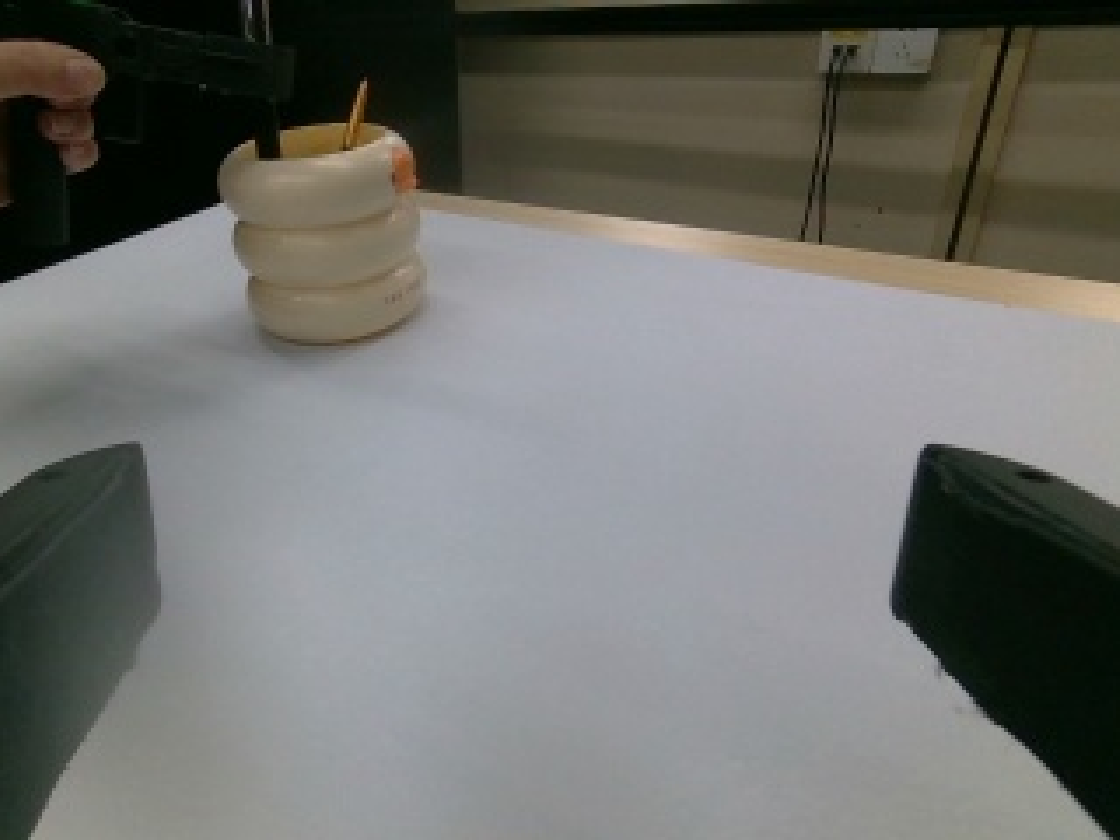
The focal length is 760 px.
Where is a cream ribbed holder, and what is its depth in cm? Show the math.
Position in the image: (323, 204)
Edge pixels: (240, 255), (416, 211)
Span in the image = sqrt((416 - 240)^2 + (255 - 211)^2) = 181 px
Real span: about 9.5 cm
Distance from the camera = focal length * real span / span in the image = 760 * 9.5 / 181 = 39.9 cm
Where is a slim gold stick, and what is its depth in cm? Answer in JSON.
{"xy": [358, 103], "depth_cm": 42.0}
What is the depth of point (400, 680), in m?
0.223
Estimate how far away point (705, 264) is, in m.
0.459
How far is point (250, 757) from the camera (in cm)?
20.7
